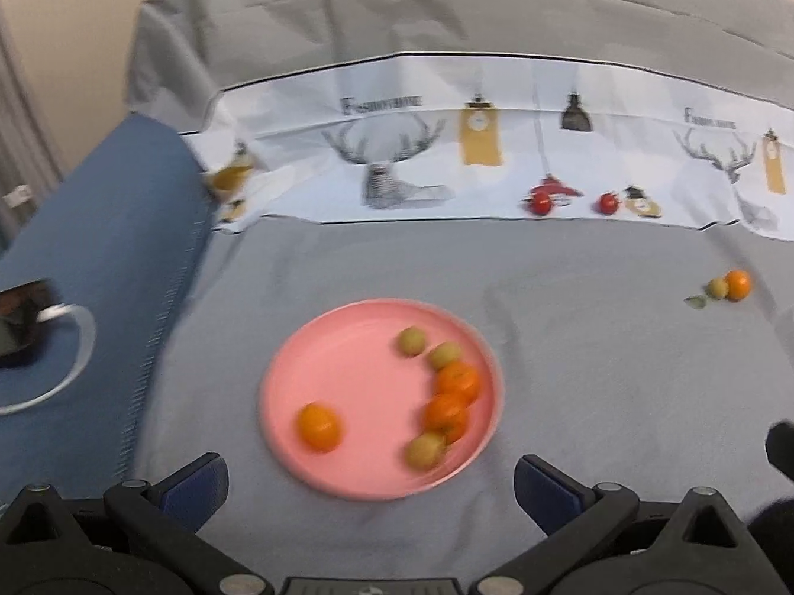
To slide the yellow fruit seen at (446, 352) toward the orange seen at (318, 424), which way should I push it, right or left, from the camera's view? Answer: left
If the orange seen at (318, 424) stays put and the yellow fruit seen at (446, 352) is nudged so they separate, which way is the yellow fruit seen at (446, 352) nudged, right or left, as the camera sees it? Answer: right
